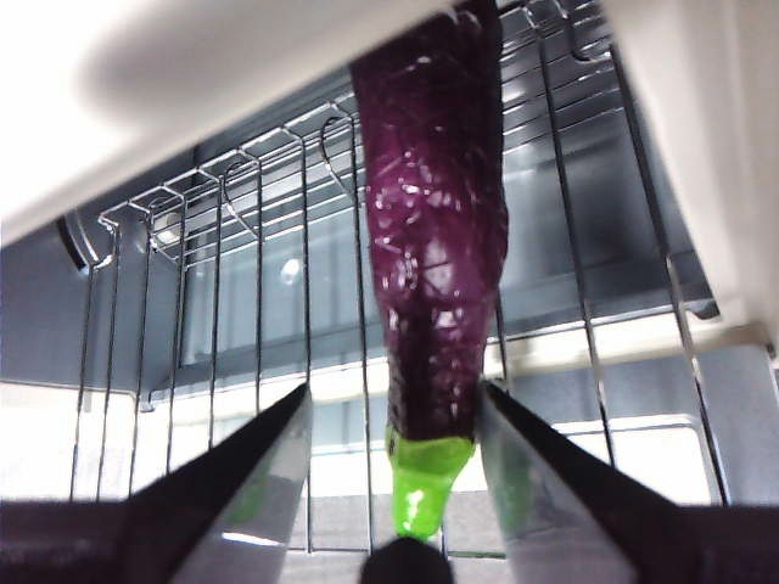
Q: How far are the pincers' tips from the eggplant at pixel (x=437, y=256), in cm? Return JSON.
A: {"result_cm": 4.3}
